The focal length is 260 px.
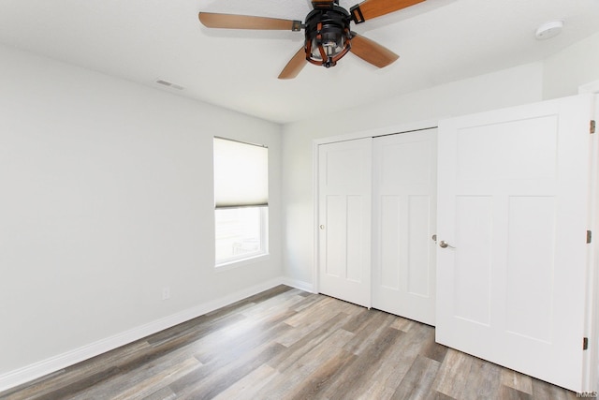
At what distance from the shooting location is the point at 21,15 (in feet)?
5.25

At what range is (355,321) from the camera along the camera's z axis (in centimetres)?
289

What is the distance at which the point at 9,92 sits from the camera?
6.34 feet

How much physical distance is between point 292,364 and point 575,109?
2797mm

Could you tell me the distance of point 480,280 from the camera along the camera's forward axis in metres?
2.22

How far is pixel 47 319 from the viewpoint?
2.09 metres

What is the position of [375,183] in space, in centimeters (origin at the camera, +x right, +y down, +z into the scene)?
(92, -20, 317)

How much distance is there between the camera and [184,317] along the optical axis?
9.63ft

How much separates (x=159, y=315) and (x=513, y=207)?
3409 millimetres

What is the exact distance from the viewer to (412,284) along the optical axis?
2.90m

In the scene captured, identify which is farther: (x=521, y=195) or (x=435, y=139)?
(x=435, y=139)

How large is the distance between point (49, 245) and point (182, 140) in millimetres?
1486

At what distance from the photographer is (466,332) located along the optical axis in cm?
229

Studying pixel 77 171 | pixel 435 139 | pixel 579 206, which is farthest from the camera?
pixel 435 139

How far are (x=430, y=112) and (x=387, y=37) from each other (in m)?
1.17

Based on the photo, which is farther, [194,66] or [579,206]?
[194,66]

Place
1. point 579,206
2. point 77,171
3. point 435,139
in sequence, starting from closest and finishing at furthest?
1. point 579,206
2. point 77,171
3. point 435,139

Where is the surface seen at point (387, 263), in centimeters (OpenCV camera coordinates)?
(104, 75, 310)

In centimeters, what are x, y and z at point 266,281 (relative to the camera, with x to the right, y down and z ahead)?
(-49, 120, 388)

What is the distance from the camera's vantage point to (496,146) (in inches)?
83.7

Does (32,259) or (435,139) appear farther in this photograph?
(435,139)

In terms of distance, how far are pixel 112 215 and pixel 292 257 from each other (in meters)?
2.37

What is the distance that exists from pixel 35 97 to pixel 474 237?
3702 mm
